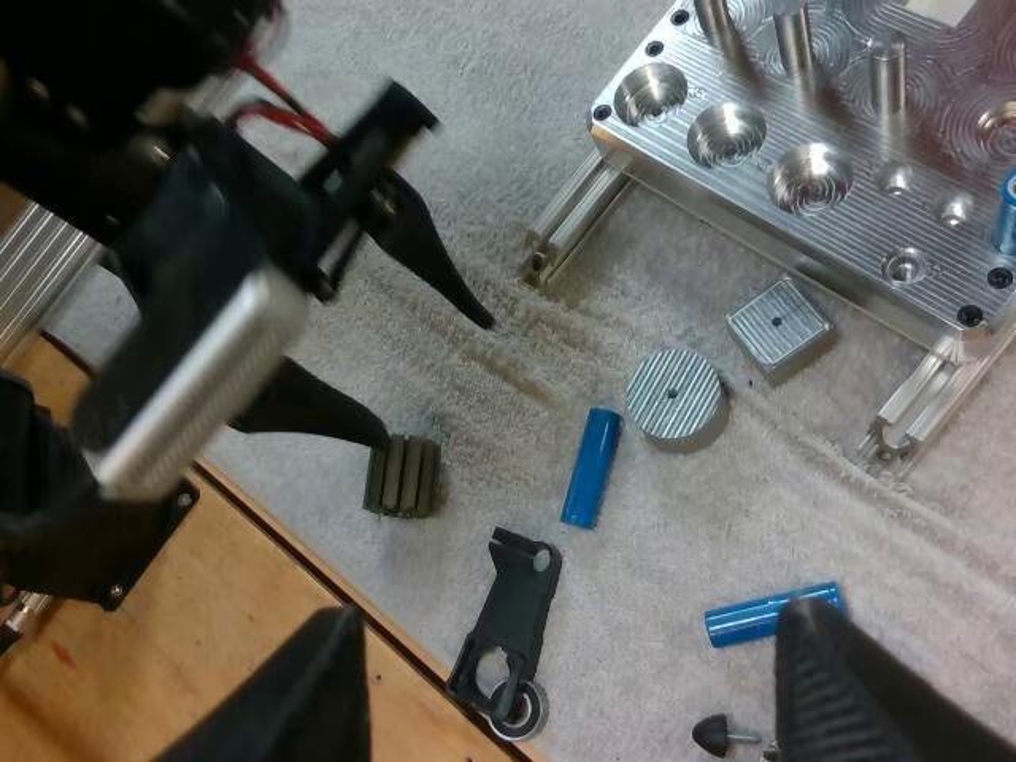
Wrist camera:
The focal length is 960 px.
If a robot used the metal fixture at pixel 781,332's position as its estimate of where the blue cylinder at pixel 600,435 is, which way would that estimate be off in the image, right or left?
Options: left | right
right
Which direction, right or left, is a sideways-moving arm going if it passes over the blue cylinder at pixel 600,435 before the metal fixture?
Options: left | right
right
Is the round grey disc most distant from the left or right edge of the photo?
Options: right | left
left
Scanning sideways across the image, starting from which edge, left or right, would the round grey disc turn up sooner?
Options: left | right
right
